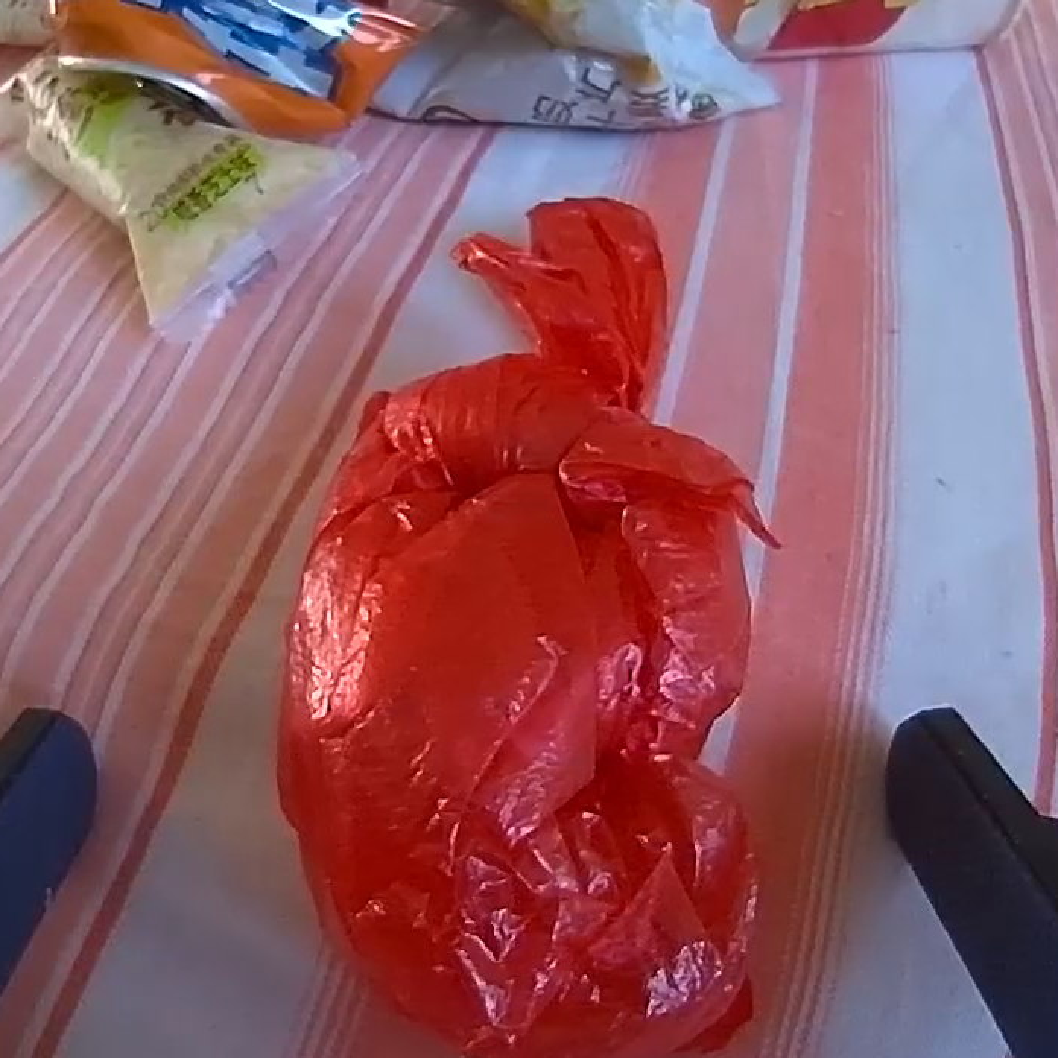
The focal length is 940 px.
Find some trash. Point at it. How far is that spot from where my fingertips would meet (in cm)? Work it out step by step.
Where the fingertips would meet: pixel (494, 721), depth: about 12.9 cm
Trash: pixel (516, 643), depth: about 8.2 cm
Ahead = object depth - fingertip depth = 8.2 - 12.9 = -4.7 cm
Right of the fingertips: about 0.1 cm
Down from the fingertips: about -2.0 cm
Total distance = sqrt(ahead^2 + right^2 + down^2) = sqrt((-4.7)^2 + 0.1^2 + (-2.0)^2) = 5.1 cm
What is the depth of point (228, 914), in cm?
9.3
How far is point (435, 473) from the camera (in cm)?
10.1
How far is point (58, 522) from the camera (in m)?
0.124
